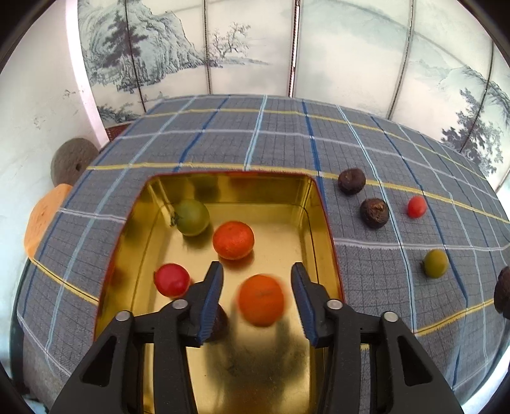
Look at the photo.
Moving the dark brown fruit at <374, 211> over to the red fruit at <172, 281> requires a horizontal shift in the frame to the left.
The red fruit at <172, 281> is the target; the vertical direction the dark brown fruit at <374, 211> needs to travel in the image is down.
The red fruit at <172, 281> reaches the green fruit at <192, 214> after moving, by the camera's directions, 0 in right, 2 in up and 1 in forward.
